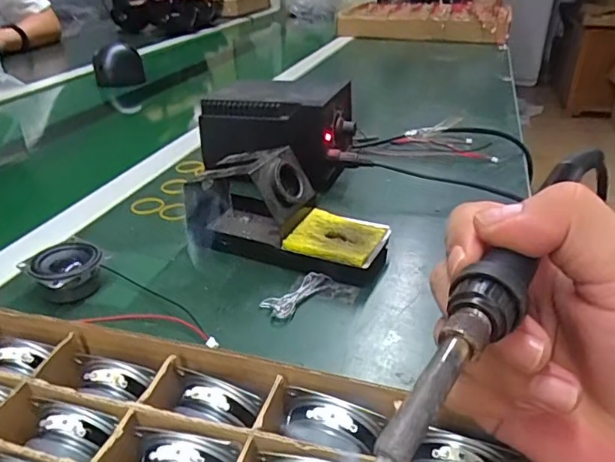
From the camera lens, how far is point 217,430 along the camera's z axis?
0.21m

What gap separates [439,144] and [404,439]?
0.58m

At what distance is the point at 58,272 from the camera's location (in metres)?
0.38

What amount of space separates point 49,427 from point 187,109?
198.6 centimetres

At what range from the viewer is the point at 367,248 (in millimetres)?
401

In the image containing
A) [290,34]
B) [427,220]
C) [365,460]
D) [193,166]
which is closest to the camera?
[365,460]

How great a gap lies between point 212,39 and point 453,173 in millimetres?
1180

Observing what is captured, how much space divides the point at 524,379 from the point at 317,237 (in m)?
0.25

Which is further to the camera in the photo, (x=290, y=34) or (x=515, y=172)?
(x=290, y=34)

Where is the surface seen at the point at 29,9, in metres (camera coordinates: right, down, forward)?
(-0.686, -0.547, 1.279)

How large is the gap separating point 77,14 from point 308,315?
267.1 centimetres

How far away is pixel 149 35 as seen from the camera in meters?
1.52

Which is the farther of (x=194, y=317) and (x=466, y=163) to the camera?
(x=466, y=163)

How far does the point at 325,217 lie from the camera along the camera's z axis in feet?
1.44

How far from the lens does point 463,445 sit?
20.9 cm

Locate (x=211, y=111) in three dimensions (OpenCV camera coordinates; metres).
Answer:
(-0.098, -0.122, 0.529)

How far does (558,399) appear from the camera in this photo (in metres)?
0.17

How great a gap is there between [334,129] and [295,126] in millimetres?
50

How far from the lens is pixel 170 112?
80.65 inches

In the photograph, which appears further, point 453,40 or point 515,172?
point 453,40

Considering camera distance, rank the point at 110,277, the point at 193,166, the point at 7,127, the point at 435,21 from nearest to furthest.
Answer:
the point at 110,277 → the point at 193,166 → the point at 7,127 → the point at 435,21

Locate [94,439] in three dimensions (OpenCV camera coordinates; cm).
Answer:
(-9.2, 9.0, 22.4)

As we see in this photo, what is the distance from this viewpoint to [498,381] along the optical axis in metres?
0.18
